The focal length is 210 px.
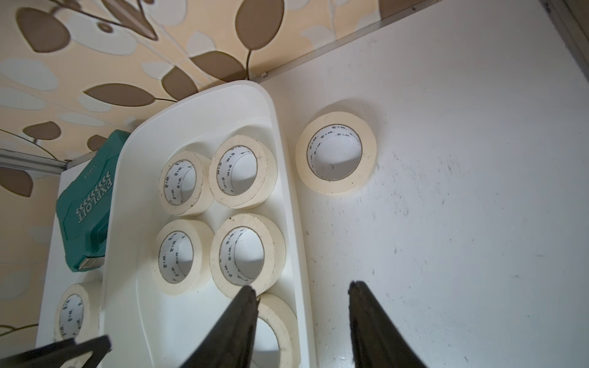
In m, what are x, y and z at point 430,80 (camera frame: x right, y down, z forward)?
(0.197, -0.137, 0.303)

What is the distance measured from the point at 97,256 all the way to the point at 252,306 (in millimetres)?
531

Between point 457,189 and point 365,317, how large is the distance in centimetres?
26.8

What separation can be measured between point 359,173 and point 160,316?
1.423 feet

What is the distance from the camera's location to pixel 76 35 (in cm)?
31.2

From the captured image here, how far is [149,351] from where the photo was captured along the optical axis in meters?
0.36

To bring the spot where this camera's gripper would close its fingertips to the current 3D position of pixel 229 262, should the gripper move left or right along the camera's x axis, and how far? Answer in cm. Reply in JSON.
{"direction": "left", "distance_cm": 11.1}

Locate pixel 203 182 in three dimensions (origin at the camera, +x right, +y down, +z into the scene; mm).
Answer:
(-164, 2, 362)

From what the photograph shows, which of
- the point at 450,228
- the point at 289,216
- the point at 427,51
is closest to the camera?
the point at 289,216

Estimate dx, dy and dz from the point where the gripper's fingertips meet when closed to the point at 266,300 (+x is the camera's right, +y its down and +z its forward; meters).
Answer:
(-0.043, 0.108, 0.196)

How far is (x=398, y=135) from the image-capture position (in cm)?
30.2

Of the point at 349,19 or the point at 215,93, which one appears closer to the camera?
the point at 215,93

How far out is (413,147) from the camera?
11.51 inches

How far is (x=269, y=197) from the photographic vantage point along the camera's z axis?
0.35m

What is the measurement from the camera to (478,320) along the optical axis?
236 mm

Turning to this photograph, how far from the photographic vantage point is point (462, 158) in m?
0.27

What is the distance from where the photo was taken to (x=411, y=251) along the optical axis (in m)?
0.27

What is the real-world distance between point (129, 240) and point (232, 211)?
0.655ft

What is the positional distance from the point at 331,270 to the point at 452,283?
0.15m

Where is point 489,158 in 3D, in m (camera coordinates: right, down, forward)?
(0.245, -0.026, 0.261)

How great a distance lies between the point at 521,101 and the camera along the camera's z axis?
0.858ft

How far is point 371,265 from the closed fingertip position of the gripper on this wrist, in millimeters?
220

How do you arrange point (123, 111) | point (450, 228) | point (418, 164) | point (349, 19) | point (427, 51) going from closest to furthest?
point (450, 228)
point (418, 164)
point (427, 51)
point (349, 19)
point (123, 111)

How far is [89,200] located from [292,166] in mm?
457

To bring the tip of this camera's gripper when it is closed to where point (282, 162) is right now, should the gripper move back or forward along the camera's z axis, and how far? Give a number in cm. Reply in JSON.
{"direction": "forward", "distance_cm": 15.8}

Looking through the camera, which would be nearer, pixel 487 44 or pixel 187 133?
pixel 487 44

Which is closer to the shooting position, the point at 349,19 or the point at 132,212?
the point at 349,19
